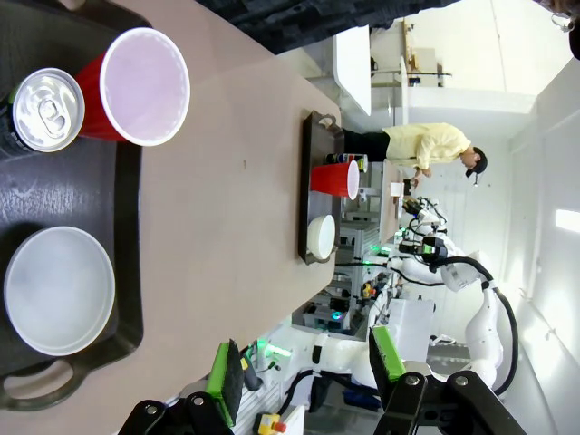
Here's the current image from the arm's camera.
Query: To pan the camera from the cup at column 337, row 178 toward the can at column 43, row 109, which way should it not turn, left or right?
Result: right
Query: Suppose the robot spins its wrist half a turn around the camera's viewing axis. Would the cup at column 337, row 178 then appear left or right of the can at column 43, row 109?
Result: left
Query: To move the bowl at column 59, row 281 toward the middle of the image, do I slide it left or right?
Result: right
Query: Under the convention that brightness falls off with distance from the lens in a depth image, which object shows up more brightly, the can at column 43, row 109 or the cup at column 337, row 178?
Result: the can
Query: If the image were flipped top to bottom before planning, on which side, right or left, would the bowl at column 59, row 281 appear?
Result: left
